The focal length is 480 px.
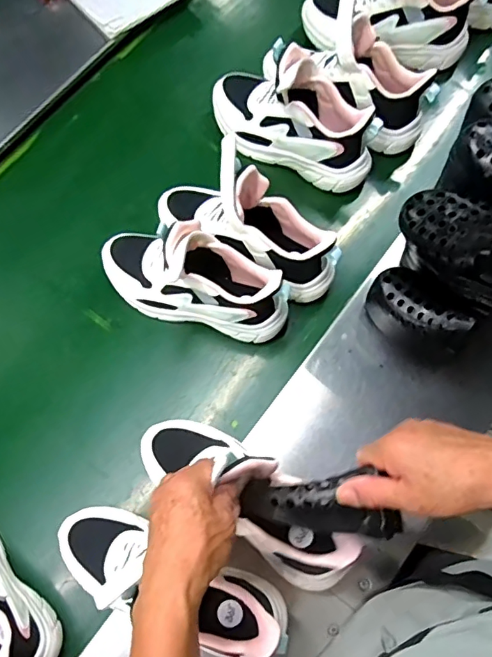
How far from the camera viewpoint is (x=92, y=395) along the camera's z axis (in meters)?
0.647

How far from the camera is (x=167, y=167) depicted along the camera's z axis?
0.760 metres

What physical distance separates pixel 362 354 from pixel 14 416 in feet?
1.552

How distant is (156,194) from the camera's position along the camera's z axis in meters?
0.743

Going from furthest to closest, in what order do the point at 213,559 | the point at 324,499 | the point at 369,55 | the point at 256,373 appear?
the point at 369,55
the point at 256,373
the point at 324,499
the point at 213,559

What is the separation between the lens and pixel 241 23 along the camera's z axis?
878mm

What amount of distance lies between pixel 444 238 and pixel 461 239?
0.019m

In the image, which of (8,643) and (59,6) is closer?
(8,643)

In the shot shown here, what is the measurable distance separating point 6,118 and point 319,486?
0.749 m

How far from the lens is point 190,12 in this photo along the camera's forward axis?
2.958 ft

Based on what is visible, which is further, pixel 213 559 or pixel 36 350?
pixel 36 350

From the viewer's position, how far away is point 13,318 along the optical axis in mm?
683

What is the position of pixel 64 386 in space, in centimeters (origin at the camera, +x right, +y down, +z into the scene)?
(-24.8, 8.1, 65.0)

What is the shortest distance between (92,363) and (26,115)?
1.397ft

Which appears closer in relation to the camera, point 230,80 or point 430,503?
point 430,503

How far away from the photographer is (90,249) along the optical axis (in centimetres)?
71.6

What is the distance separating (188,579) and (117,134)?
67.3 cm

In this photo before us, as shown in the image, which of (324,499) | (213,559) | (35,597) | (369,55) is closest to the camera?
(213,559)

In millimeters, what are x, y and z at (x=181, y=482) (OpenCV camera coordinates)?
(-53, 126, 380)

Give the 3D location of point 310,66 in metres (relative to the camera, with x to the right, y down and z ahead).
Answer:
(0.086, -0.346, 0.712)

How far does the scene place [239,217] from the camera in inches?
23.86

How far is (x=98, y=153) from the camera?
0.766 m

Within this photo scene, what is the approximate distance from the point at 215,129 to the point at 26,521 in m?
0.630
